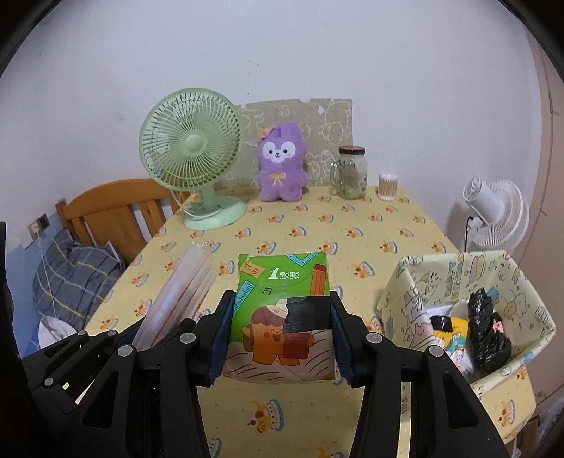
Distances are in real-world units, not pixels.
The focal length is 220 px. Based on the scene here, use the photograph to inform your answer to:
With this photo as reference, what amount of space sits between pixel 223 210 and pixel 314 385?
0.45 metres

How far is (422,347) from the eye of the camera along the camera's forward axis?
5.01 inches

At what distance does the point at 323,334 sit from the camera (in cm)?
9.0

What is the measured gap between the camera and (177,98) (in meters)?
0.30

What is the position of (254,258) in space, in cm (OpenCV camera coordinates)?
(-1.4, 0.9, 12.2)

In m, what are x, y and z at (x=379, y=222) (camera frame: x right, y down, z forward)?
(0.222, -0.044, 0.452)

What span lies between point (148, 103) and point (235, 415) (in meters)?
0.84

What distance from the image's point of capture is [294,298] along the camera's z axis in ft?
0.33

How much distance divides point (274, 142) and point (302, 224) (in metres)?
0.25

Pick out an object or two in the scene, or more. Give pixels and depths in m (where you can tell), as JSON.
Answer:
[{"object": "fabric-lined box", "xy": [405, 278], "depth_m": 0.180}, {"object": "glass jar", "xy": [351, 172]}, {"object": "green tissue pack", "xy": [282, 313], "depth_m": 0.097}, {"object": "white fan", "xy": [494, 211]}, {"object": "green fan", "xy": [192, 154], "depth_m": 0.363}, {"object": "cotton swab tub", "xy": [387, 186], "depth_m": 0.529}]

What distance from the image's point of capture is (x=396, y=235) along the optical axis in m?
0.40

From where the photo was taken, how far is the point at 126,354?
0.06 metres

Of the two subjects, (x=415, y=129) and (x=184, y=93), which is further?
(x=415, y=129)

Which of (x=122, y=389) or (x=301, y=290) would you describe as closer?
(x=122, y=389)

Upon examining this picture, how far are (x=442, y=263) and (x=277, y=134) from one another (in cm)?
52.1

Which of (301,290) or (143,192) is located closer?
(301,290)

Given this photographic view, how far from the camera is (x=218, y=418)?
6.42 inches

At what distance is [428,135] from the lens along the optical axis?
20.66 inches
